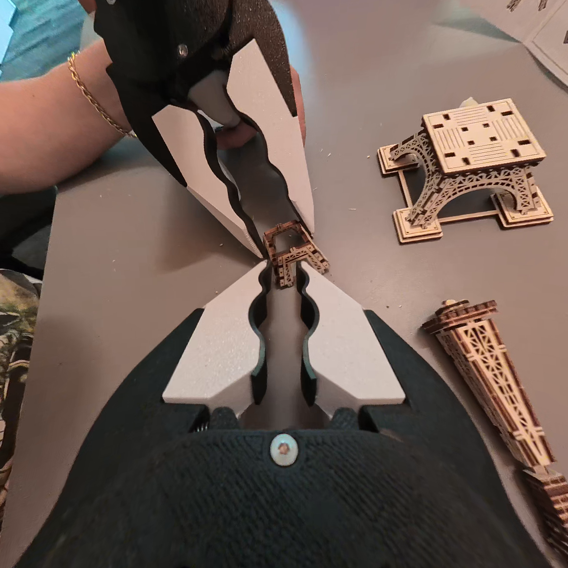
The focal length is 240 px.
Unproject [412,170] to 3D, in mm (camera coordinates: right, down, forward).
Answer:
(95, -84, 177)

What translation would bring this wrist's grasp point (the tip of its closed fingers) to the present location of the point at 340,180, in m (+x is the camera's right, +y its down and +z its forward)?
(0.045, -0.068, 0.036)

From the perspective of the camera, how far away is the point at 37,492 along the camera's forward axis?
15.3cm

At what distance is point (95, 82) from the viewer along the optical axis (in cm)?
20.3

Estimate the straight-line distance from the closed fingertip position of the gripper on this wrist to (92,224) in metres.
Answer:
0.211

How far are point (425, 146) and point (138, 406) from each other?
192mm

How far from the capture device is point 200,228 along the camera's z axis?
0.203 metres

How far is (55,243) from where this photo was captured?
0.237m

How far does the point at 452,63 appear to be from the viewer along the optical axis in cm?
20.5

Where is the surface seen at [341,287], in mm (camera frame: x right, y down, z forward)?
(38, 2, 157)

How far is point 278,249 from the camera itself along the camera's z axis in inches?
7.03

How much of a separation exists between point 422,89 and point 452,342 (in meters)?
0.215

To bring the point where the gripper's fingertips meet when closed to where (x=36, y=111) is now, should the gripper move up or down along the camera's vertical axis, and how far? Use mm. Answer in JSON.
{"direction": "up", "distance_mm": 143}

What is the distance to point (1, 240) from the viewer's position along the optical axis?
0.329 meters

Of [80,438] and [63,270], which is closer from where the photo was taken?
[80,438]

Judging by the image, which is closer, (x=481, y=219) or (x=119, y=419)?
(x=119, y=419)

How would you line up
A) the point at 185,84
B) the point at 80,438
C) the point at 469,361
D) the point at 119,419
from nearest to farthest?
the point at 119,419, the point at 469,361, the point at 185,84, the point at 80,438

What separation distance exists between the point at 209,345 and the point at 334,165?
0.584 feet

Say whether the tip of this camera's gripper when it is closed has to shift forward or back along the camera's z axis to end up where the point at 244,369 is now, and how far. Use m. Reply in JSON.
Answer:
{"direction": "back", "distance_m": 0.082}

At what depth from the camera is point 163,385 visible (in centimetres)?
6.6

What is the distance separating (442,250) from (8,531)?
32.3 centimetres

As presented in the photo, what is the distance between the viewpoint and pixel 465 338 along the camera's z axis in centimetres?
11.2

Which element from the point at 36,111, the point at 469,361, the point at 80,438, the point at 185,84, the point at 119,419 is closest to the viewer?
the point at 119,419

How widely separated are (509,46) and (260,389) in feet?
1.065

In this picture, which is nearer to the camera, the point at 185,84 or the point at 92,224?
the point at 185,84

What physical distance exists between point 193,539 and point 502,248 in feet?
0.625

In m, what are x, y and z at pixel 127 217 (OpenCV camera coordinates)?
(-0.149, -0.064, 0.227)
